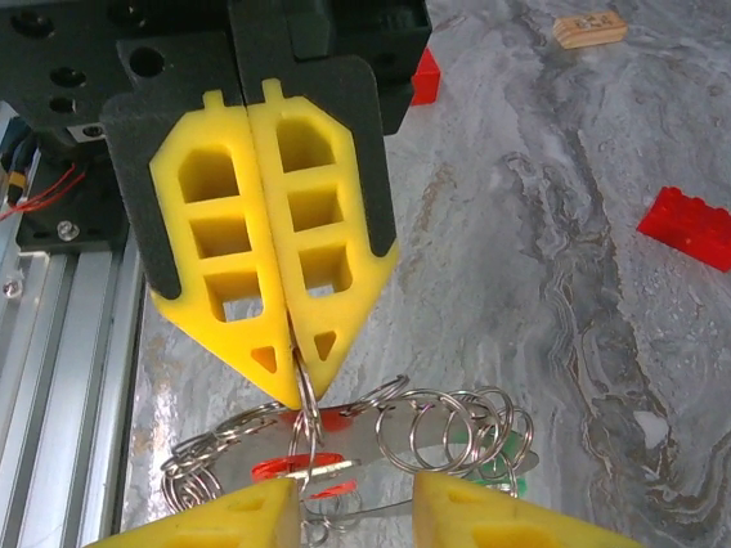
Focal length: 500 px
Prompt: Is the red block at (680,221) rightward of where the gripper currently is?
Response: yes

Prompt: How far is the red block at (680,221) from where the picture was taken in centimetres?
Response: 34 cm

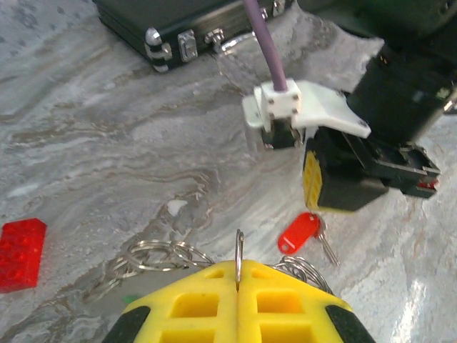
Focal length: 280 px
Prompt: Is the red key at (305,225) rightward of where the gripper currently is?
Response: yes

Prompt: How far is the red block at (23,236) from where the picture was taken in centimetres?
Response: 26 cm

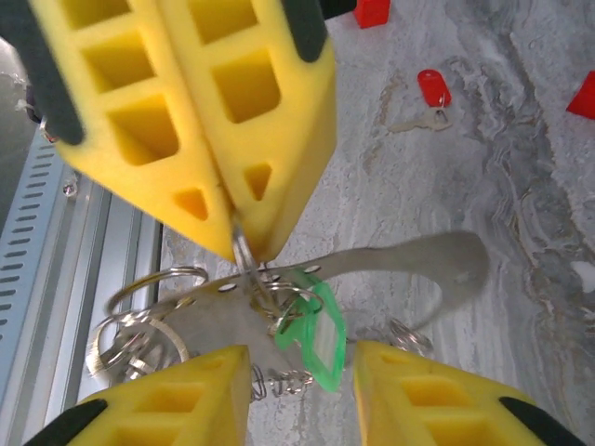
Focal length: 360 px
Prompt: Is the red key at (437,95) rightward of where the gripper currently is?
Response: yes

Prompt: How far is the red key at (437,95) from where the picture was taken in centimetres?
Response: 32 cm

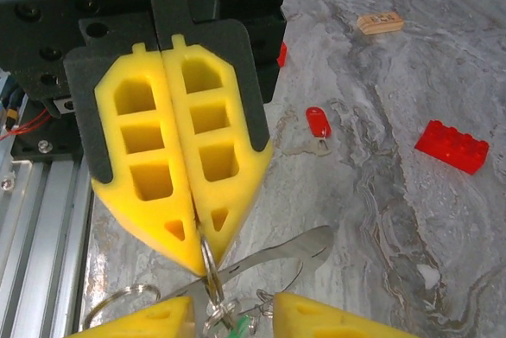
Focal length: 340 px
Prompt: Is the red key at (319,123) rightward of where the gripper currently is?
Response: yes

Prompt: How far is the red key at (319,123) from where the picture was taken in centimetres?
Response: 38 cm

